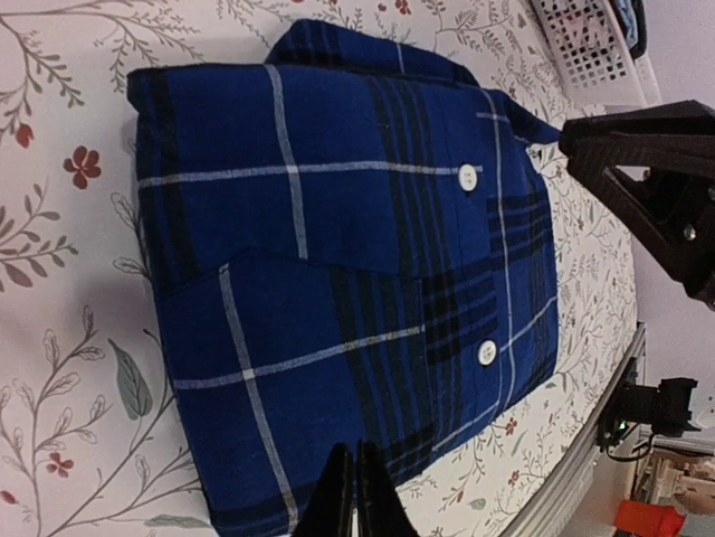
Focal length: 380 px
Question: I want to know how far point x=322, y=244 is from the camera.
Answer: The depth of point x=322, y=244 is 0.130 m.

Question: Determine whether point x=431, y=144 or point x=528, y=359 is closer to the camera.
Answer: In the depth comparison of point x=431, y=144 and point x=528, y=359, the closer one is point x=431, y=144.

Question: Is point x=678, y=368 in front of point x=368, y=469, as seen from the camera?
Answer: nope

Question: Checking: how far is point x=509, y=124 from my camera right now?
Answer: Measured from the camera, point x=509, y=124 is 0.199 m away.

